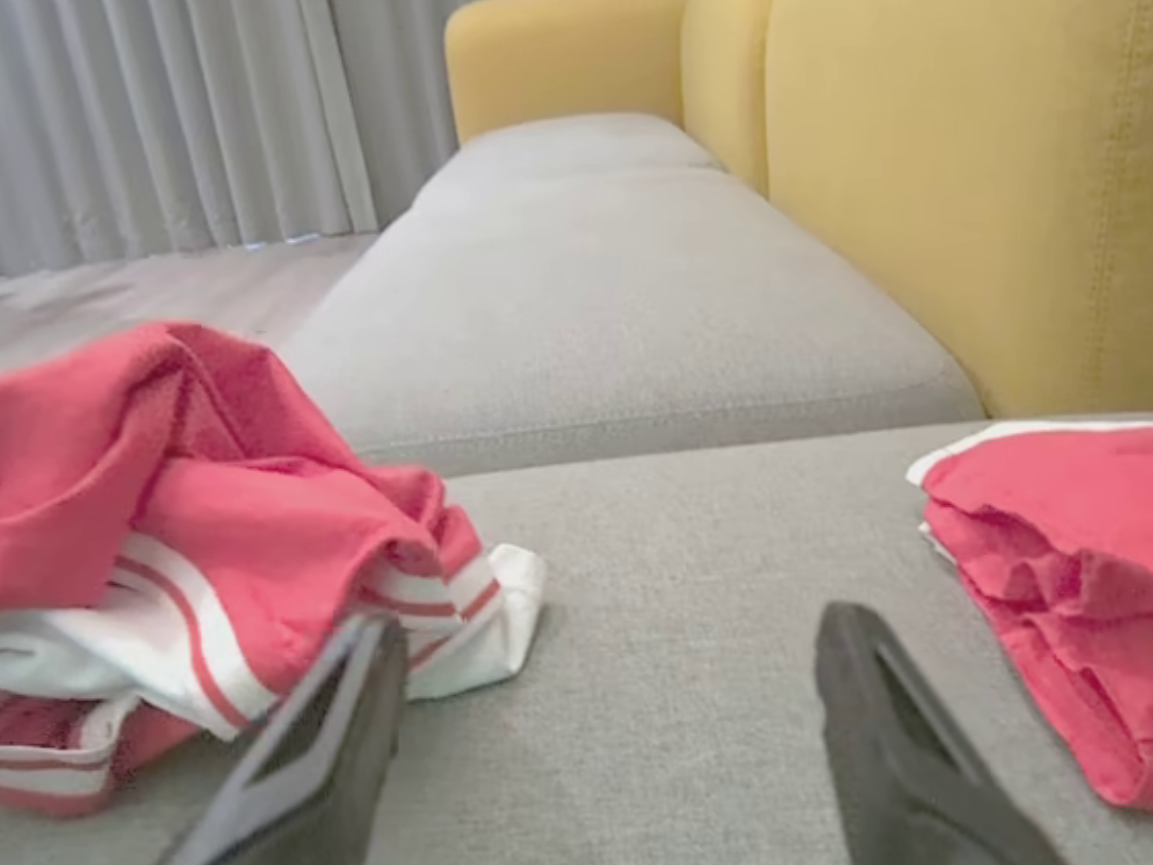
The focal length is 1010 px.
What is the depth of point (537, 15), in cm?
264.4
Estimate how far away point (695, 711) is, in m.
0.29
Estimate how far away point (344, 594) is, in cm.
24.1
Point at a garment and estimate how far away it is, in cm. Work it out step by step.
Pixel: (97, 537)
Endpoints: (52, 360), (175, 744)
Size in the image = √((175 - 52)² + (744 - 360)²) = 403 px
True size ≈ 11.3 cm
Distance from the camera = focal length · true size / size in the image = 1010 · 11.3 / 403 = 28.3 cm
